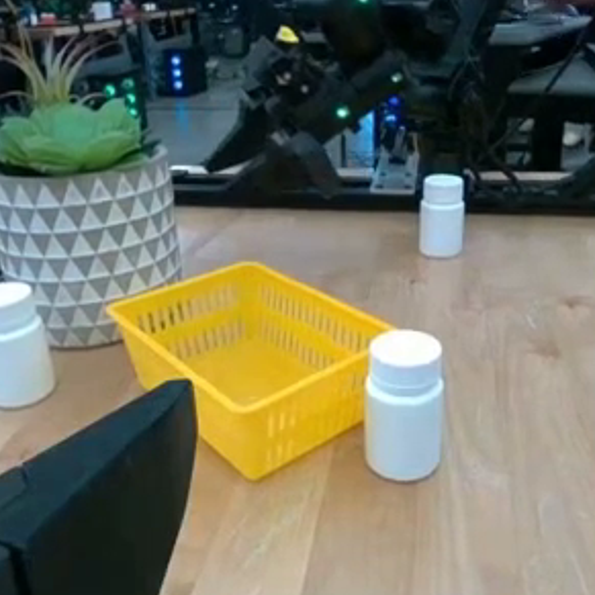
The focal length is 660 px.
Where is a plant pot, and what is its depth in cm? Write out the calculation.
Position in the image: (82, 225)
Opposite edges: (0, 260), (176, 240)
Size in pixels = √((176 - 0)² + (260 - 240)²) = 177 px
Real size ≈ 12.2 cm
Depth = focal length · real size / size in pixels = 660 · 12.2 / 177 = 45.5 cm
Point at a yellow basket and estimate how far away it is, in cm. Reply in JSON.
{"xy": [242, 332], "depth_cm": 47.8}
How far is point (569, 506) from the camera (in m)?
0.32
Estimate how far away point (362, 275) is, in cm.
59.5
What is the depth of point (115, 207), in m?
0.45
